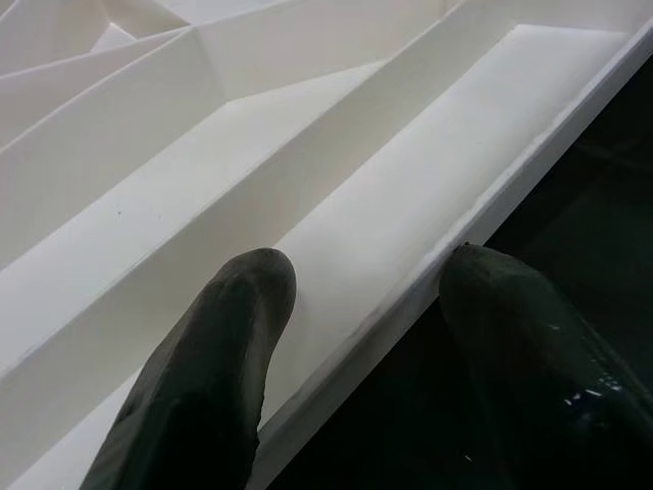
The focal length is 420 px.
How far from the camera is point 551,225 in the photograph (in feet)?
0.403

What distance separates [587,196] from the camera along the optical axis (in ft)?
0.415

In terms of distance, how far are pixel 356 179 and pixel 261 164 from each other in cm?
3.6

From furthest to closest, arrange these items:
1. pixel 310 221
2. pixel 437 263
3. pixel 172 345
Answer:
pixel 310 221 → pixel 437 263 → pixel 172 345

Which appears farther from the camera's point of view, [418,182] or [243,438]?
[418,182]

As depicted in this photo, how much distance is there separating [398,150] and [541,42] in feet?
0.247

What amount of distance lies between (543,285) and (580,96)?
7.0 centimetres

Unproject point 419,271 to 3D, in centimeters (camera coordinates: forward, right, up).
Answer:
(9.3, 2.0, -0.6)

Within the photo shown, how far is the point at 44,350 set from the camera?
98 mm

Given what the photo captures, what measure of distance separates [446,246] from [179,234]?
0.220 feet

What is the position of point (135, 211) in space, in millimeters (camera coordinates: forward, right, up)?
(166, -79, 13)

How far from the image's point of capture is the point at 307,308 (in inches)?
4.46

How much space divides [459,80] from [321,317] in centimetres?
11.0

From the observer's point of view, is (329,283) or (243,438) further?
(329,283)

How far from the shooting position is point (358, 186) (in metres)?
0.140

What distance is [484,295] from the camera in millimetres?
77

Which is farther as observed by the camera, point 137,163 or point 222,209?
point 137,163

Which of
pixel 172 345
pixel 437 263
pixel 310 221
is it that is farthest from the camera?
pixel 310 221

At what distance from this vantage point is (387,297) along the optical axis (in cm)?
9.2

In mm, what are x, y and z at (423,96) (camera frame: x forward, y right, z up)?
(154, 35, 55)

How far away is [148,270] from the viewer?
10.4 centimetres

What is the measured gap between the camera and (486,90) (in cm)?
15.4

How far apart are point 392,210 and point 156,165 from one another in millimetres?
111
